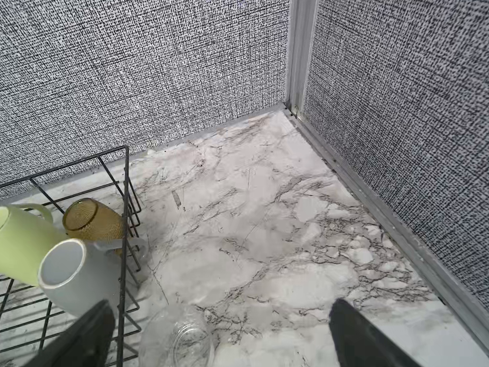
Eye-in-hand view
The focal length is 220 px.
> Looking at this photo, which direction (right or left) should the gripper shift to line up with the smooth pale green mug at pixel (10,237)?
Left.
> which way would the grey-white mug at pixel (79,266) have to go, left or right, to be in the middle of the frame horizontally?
Right.
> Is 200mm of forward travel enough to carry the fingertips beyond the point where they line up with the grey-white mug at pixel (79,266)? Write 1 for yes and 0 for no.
1
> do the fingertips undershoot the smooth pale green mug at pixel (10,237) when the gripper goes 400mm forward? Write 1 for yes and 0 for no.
0
